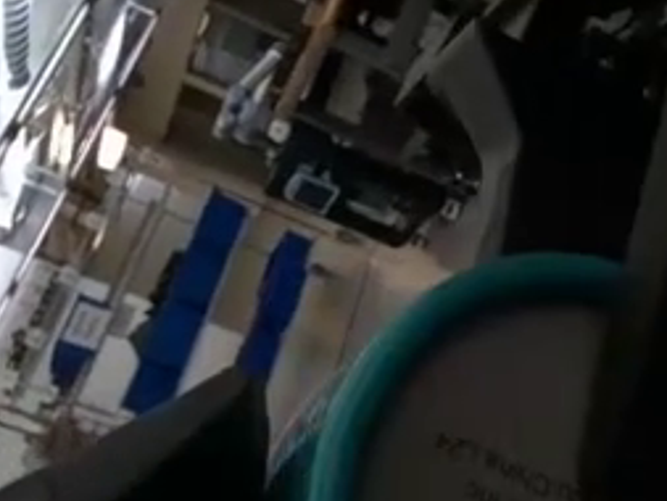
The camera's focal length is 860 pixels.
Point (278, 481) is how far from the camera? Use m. 0.10
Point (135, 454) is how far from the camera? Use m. 0.08
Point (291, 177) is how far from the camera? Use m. 4.34
